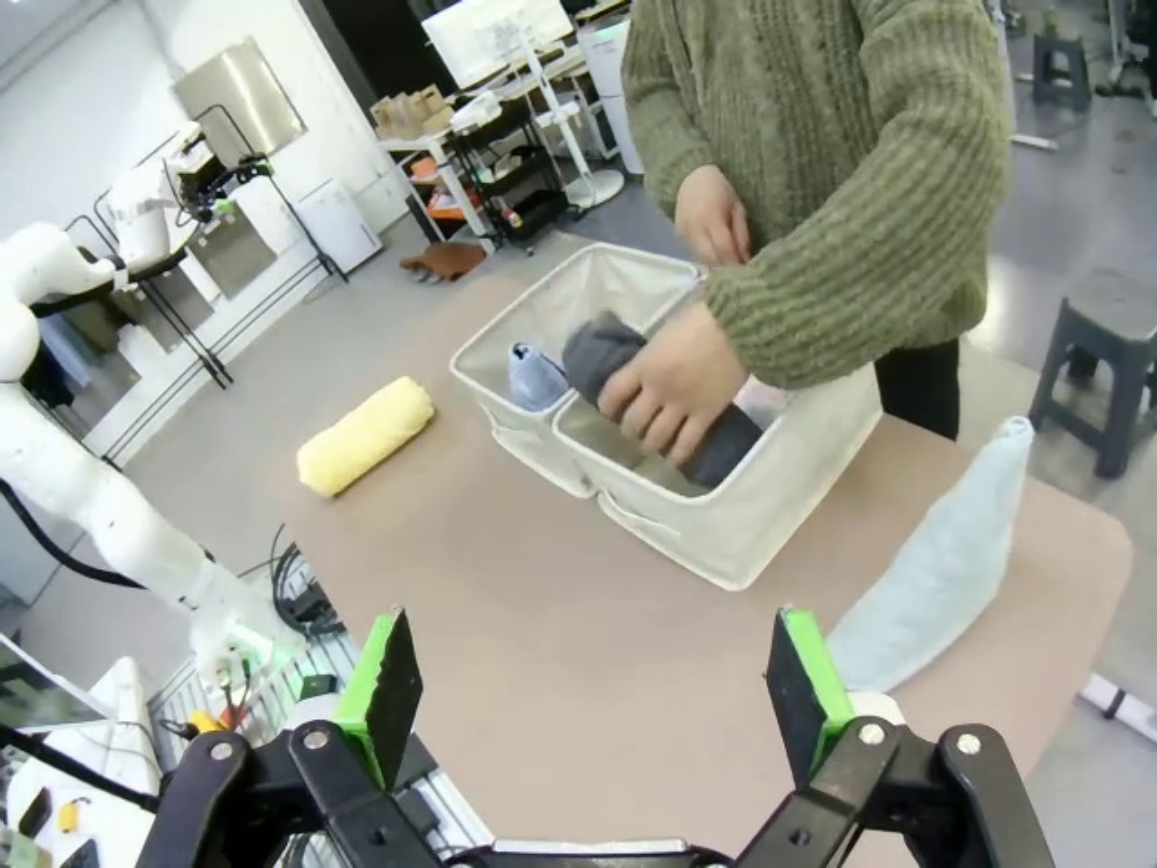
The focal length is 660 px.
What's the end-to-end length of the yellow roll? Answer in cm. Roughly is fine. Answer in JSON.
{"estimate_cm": 24}
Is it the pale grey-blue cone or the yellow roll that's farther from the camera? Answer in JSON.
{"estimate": "yellow roll"}
